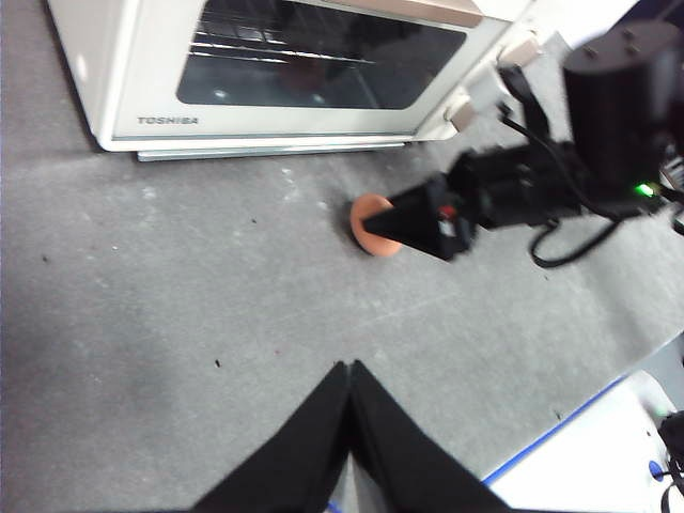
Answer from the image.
### How far do I need to slide sideways to line up with the egg seen at (x=361, y=212)? (in inches)
0.4 inches to the right.

### How far do I need to slide sideways to line up with the oven seen at (x=151, y=102)?
a) 4.9 inches to the left
b) 4.9 inches to the right
a

### What is the forward (approach-axis) distance from the jaw tips to the egg seen at (x=361, y=212)?
a) 5.8 inches
b) 12.0 inches
b

